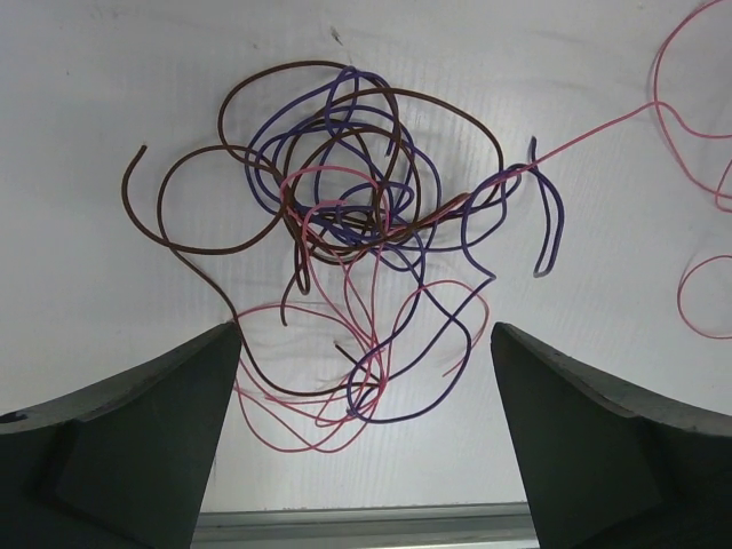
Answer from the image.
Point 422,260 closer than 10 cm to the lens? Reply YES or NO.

NO

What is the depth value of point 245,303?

22.3 cm

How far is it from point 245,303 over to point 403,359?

9.1 cm

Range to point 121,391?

8.8 cm

